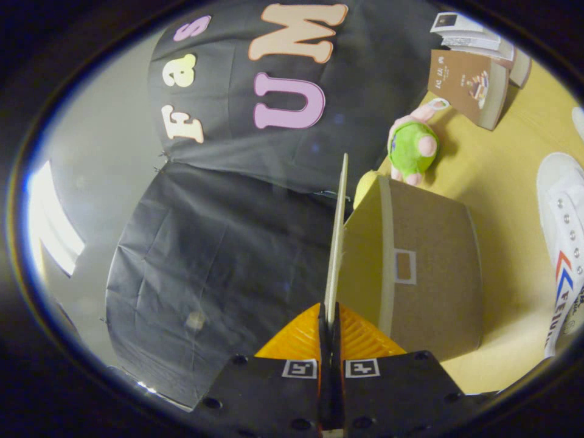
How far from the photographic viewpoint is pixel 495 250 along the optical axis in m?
0.155

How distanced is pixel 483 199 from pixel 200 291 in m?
1.001

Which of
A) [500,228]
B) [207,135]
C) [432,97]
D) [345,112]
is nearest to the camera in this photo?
[500,228]

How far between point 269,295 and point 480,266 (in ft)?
2.492

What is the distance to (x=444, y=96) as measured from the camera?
25.3 cm

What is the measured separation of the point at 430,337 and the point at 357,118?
802 mm

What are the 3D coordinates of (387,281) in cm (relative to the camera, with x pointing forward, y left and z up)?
(15.1, -8.1, -6.3)

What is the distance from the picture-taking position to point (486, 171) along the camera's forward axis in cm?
18.9

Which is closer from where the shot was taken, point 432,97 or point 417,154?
point 417,154

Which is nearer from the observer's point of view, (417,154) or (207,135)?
(417,154)

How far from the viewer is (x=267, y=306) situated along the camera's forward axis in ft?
2.474

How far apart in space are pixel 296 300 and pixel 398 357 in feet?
2.537

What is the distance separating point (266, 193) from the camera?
1042mm

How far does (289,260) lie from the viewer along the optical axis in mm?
856

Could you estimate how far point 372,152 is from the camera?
2.519 feet

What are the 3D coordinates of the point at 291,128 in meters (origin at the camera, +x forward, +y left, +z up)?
(0.791, 0.021, 0.450)

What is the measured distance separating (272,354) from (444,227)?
0.240m

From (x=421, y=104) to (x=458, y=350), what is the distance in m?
0.703

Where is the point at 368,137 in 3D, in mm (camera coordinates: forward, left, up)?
(710, -294, 390)

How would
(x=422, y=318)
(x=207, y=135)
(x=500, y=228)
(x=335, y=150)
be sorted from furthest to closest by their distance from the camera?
(x=207, y=135) → (x=335, y=150) → (x=500, y=228) → (x=422, y=318)

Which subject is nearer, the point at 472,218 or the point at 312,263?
the point at 472,218

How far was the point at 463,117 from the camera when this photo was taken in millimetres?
233

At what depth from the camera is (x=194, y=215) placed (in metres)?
0.977
